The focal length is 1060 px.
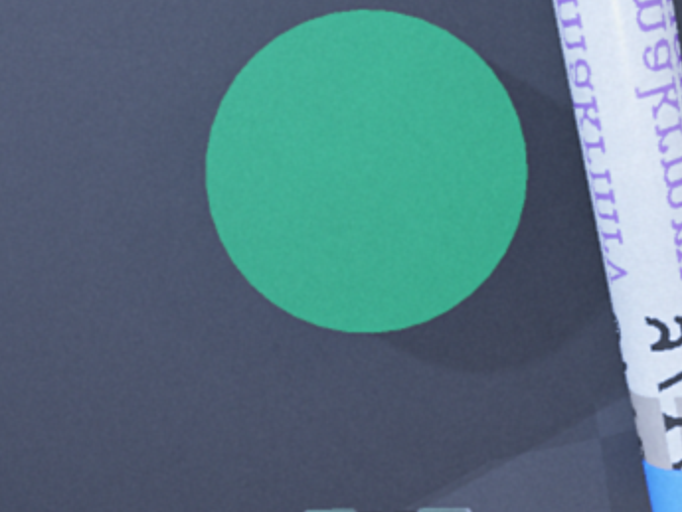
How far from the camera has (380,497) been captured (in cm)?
15.8

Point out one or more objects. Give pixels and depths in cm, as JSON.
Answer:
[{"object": "marker", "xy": [643, 174], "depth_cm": 13.4}, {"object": "cap", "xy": [366, 170], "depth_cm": 13.6}]

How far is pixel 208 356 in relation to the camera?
0.153 m

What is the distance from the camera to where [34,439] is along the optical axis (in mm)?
155

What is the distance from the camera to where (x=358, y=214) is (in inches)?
5.39
